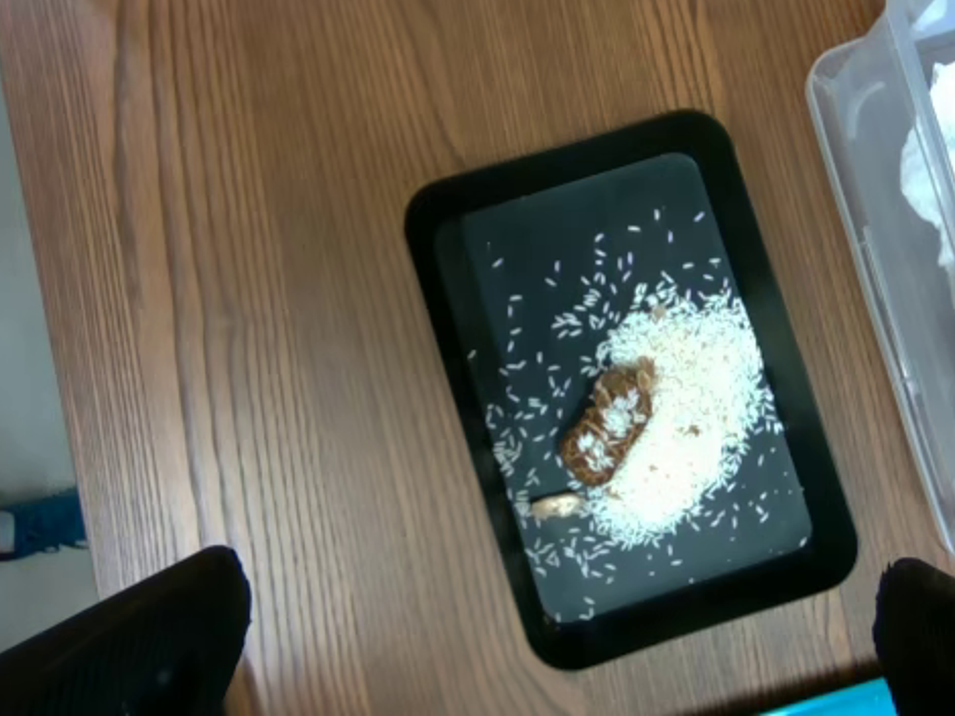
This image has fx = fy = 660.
Prompt: What's the forward offset of the black tray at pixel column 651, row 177 from the fingertips along the tool axis in centimeters? Digits only.
Response: 33.3

Prompt: Would you say the black tray is left or right of the gripper?
Response: right

